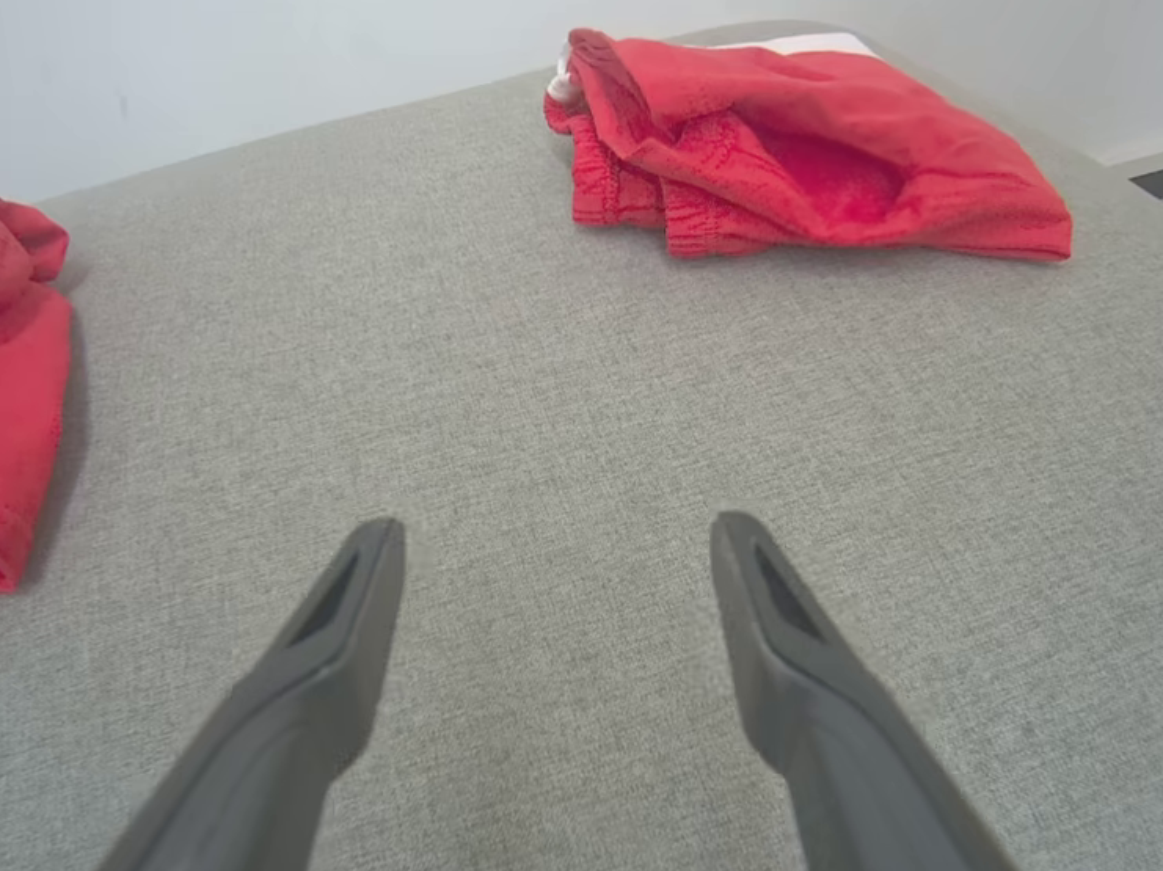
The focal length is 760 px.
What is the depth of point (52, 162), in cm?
55.1
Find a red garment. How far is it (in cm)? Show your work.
Pixel: (754, 148)
Opposite edges: (575, 138), (1042, 178)
Size in pixels = √((1042 − 575)² + (178 − 138)²) = 469 px
Physical size ≈ 16.3 cm
Distance = focal length × physical size / size in pixels = 760 × 16.3 / 469 = 26.4 cm
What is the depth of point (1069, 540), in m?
0.195
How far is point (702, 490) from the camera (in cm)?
21.2
